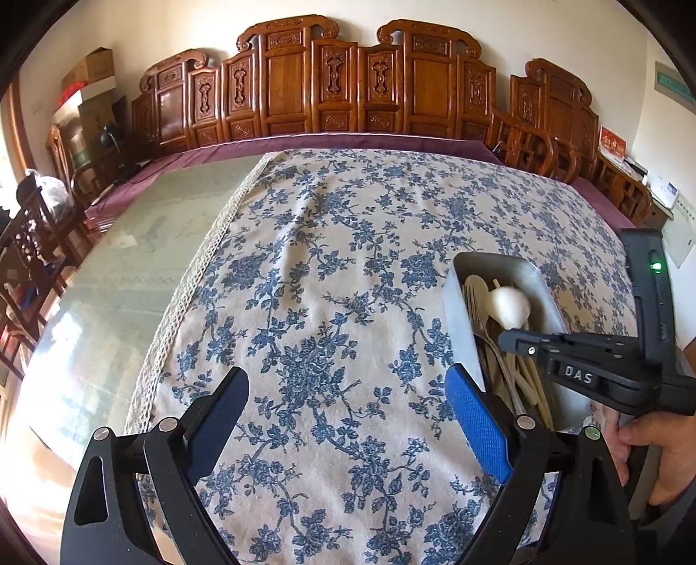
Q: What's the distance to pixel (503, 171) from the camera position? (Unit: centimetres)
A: 60.1 centimetres
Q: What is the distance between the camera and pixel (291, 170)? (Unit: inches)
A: 20.7 inches
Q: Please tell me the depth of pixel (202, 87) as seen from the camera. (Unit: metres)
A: 0.956 metres
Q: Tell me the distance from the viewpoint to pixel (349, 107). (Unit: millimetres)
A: 1052 millimetres
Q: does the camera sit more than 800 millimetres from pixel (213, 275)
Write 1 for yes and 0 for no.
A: 0
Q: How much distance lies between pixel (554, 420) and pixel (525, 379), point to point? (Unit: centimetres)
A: 6.3 centimetres
